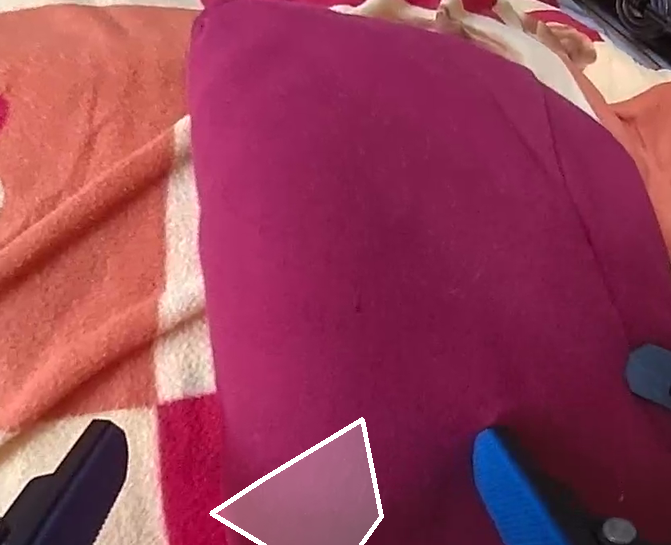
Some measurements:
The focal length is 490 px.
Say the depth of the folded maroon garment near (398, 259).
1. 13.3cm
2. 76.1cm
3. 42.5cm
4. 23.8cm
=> 1.
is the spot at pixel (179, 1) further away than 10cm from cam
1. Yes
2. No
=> 1.
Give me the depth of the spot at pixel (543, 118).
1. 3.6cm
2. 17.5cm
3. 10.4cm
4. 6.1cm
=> 2.
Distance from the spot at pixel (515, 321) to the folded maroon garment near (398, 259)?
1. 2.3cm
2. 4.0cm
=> 2.
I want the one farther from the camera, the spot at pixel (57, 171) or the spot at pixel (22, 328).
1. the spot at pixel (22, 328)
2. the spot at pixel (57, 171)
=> 2.
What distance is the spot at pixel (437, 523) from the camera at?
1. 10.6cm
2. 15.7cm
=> 1.
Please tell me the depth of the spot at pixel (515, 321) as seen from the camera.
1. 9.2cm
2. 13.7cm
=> 2.
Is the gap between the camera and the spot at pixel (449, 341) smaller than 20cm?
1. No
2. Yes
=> 2.
